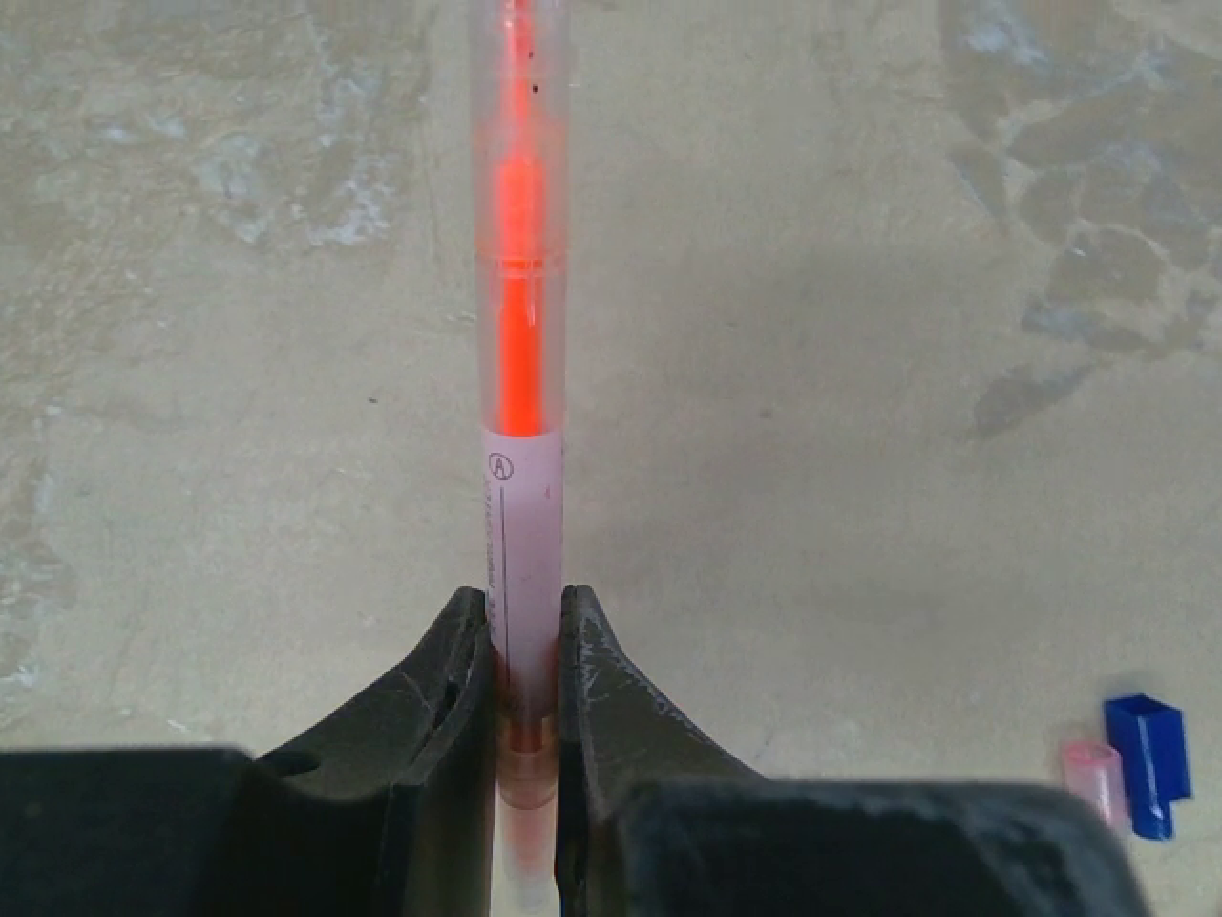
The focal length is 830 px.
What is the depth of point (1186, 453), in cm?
20.7
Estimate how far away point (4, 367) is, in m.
0.188
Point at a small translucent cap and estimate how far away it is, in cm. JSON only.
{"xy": [1091, 763], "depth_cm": 20.1}
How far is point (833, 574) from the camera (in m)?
0.202
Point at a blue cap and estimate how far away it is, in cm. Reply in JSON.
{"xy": [1140, 721], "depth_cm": 19.8}
